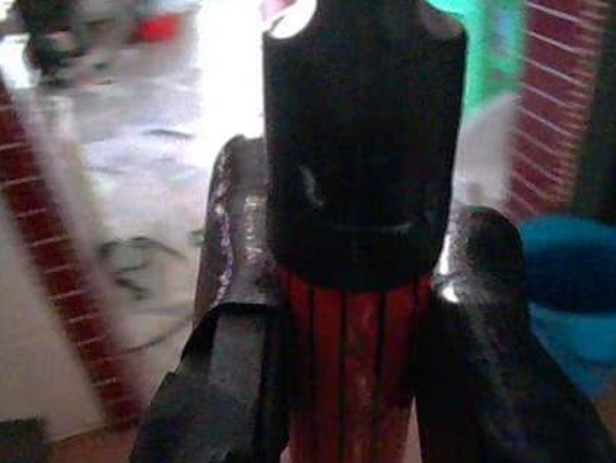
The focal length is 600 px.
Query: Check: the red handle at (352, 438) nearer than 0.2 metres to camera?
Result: Yes
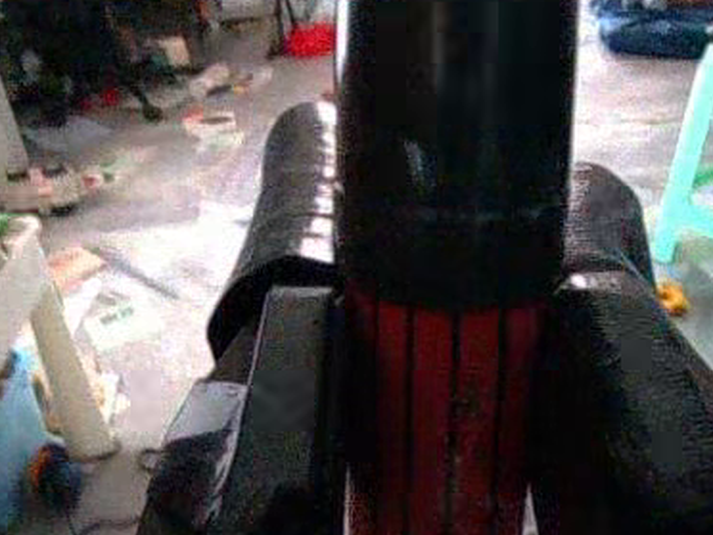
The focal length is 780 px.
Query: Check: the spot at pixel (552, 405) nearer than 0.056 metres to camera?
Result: No
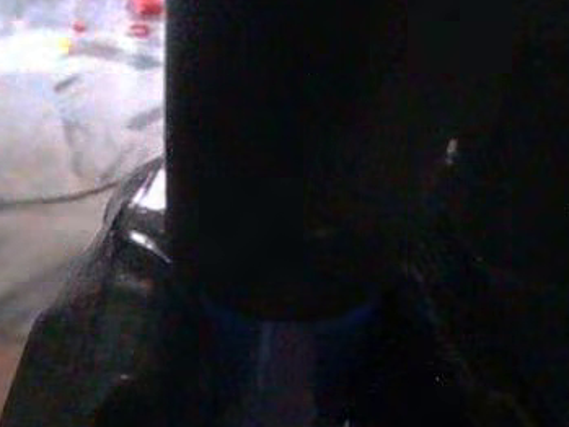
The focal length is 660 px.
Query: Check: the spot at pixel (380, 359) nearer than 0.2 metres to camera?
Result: Yes
